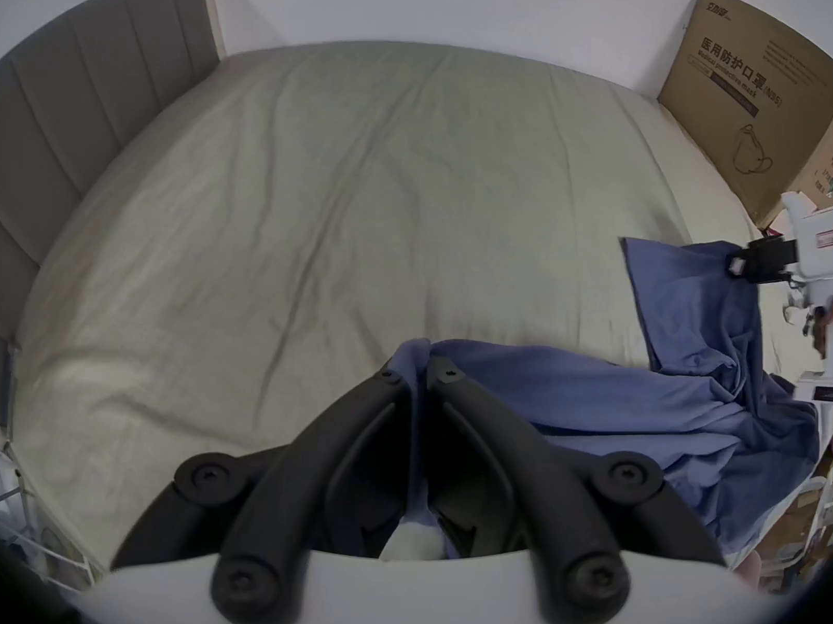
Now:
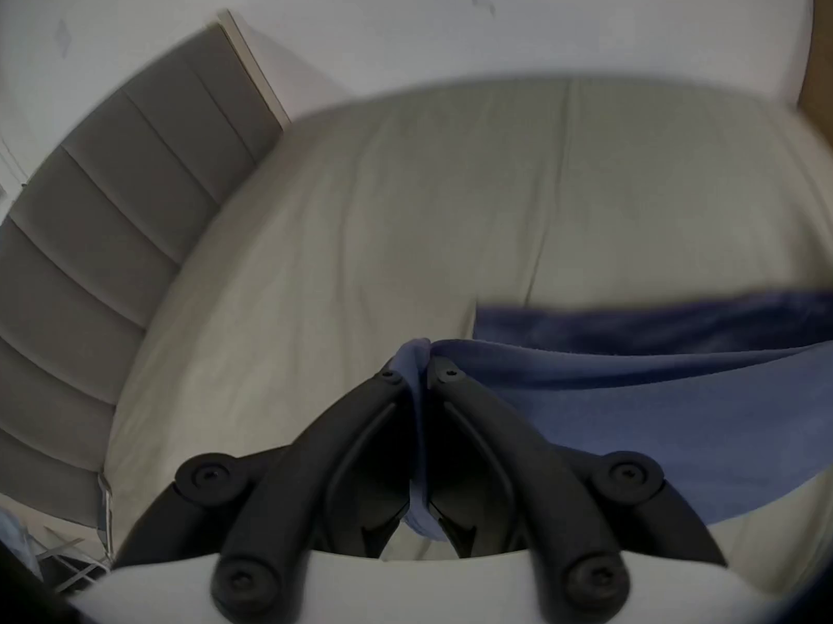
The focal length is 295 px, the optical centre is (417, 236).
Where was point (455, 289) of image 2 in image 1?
[346, 125]
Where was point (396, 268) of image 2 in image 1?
[309, 117]
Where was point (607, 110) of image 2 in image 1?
[471, 66]
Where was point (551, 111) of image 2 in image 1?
[430, 61]
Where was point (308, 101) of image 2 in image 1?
[246, 42]
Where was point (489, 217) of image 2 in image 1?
[373, 99]
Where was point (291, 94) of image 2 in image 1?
[234, 32]
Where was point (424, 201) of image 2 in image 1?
[332, 92]
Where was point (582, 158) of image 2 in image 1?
[442, 82]
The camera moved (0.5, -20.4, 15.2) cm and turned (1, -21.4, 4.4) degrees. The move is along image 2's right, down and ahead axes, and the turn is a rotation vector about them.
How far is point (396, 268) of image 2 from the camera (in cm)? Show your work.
In image 1: (309, 117)
Lens distortion: too large to triangulate
Depth by eye ≈ 30.6 cm
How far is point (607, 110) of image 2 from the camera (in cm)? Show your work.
In image 1: (471, 66)
Lens distortion: too large to triangulate
Depth by eye ≈ 38.9 cm
